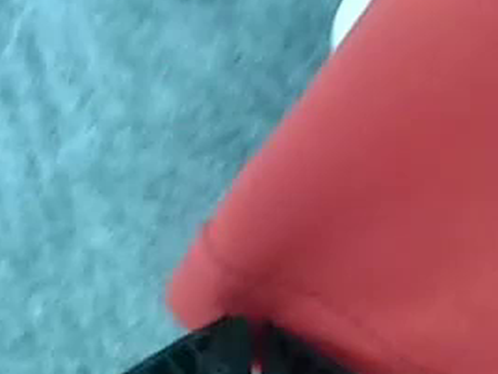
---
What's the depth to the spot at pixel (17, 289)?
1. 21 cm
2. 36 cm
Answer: 1
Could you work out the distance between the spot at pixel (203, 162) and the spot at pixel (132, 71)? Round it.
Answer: 2 cm
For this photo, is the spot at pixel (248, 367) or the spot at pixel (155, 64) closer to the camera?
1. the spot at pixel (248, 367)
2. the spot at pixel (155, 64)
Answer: 1
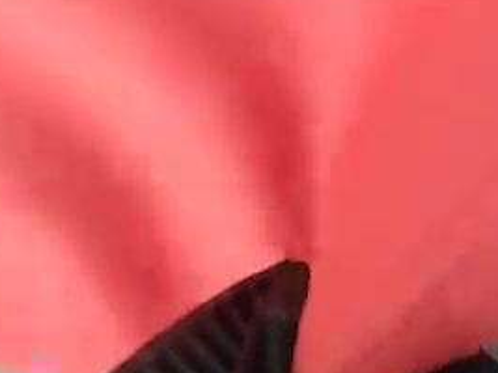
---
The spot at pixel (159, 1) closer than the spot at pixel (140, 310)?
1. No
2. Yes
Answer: 2
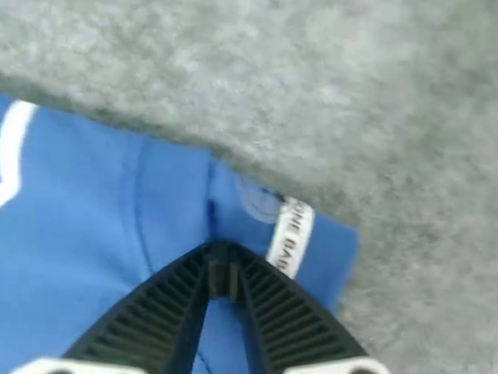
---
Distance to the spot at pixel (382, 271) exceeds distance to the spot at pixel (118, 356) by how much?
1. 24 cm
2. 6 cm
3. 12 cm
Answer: 2
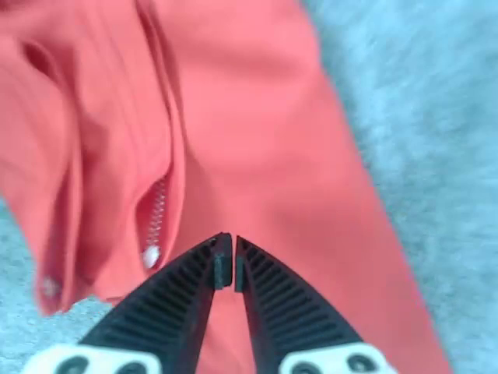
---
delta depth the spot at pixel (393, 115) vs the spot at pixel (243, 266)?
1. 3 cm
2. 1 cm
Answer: 1
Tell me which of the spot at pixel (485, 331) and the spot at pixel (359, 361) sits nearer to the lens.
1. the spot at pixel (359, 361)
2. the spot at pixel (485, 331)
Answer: 1
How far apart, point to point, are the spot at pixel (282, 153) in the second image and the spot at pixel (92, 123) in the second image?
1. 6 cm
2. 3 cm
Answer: 2
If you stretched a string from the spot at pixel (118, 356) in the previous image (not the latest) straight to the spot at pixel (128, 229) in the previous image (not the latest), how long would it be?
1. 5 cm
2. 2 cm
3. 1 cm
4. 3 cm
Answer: 1
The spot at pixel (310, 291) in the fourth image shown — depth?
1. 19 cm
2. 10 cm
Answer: 2
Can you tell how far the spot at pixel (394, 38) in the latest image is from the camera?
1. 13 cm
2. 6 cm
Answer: 1
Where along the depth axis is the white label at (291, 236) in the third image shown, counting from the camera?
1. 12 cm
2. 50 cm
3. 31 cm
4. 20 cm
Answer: 1
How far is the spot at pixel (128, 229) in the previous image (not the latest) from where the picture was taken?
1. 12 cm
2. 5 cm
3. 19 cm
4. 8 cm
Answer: 1
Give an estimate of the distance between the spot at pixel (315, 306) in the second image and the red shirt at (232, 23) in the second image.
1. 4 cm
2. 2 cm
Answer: 1
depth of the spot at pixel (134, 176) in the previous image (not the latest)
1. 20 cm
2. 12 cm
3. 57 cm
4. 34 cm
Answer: 2
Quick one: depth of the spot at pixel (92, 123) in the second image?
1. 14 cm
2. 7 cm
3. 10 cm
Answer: 1
